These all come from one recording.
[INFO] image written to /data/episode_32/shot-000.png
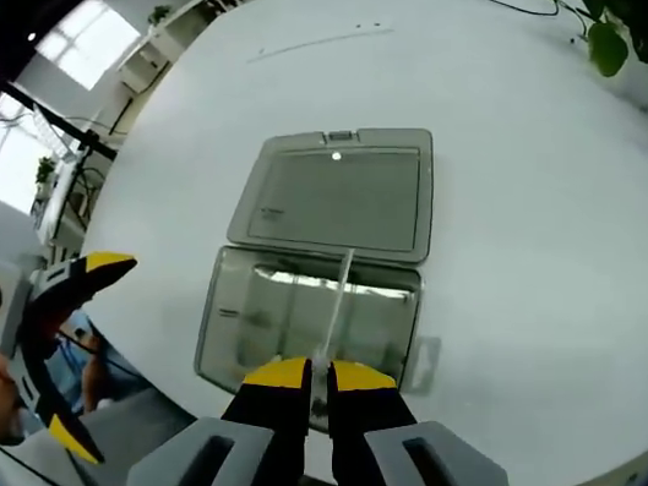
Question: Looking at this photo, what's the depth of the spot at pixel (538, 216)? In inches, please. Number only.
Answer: 6

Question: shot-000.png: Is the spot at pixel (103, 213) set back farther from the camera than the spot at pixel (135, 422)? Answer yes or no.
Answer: Yes.

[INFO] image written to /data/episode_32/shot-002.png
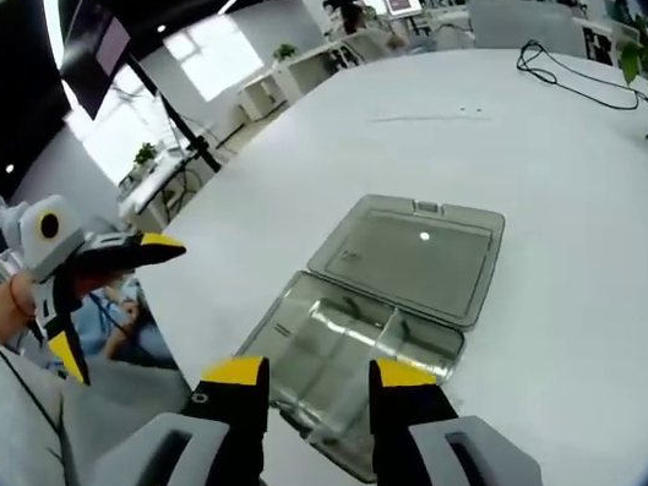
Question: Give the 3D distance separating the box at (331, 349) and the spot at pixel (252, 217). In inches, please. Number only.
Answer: 12

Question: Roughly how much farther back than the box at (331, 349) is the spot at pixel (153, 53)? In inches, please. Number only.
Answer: 113

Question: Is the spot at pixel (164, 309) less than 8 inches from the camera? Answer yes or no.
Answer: No.

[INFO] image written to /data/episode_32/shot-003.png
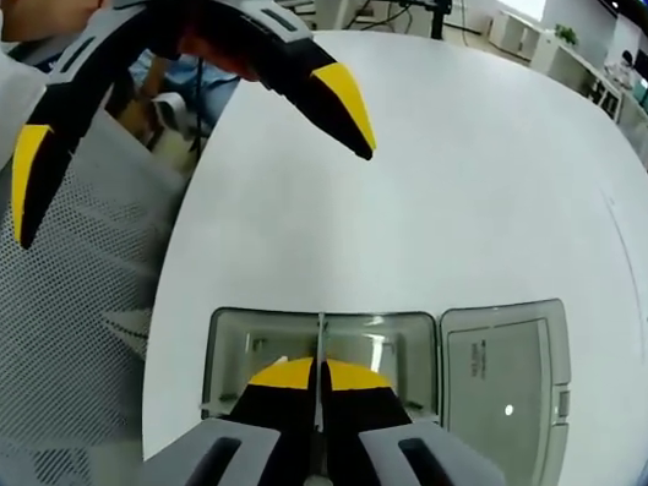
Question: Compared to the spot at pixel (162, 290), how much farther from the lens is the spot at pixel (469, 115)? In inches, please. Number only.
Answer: 4

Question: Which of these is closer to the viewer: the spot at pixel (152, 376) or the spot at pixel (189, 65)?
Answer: spot at pixel (152, 376)

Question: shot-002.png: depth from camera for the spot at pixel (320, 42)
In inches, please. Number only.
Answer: 194

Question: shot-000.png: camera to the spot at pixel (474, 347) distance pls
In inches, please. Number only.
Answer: 6

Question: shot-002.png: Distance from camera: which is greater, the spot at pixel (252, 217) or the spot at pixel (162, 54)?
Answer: spot at pixel (162, 54)

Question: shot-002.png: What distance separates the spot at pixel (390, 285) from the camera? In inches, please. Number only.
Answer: 8

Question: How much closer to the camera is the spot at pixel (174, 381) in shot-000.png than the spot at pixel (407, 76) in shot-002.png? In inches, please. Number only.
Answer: 15

